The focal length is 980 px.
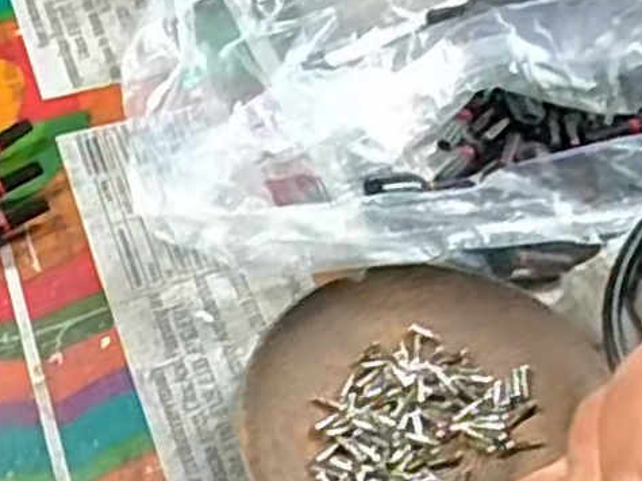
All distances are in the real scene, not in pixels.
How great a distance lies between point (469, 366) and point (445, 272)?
3.3cm

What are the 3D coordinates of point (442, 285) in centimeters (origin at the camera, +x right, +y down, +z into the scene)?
(3.9, 1.5, 33.2)

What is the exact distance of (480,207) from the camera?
36.1 centimetres

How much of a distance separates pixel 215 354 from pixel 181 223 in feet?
0.148

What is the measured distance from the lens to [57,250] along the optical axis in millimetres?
347

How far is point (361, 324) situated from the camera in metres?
0.325

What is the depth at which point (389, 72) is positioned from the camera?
0.418m

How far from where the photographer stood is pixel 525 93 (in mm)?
398

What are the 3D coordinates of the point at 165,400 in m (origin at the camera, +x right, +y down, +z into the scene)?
(-0.050, 0.051, 0.310)

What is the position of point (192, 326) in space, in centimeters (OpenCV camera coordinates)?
(-4.4, 2.9, 32.9)

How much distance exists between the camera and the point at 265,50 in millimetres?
426

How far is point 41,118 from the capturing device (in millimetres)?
385

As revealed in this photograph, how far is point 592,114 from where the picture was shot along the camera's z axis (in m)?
0.396

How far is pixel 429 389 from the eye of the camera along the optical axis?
313mm
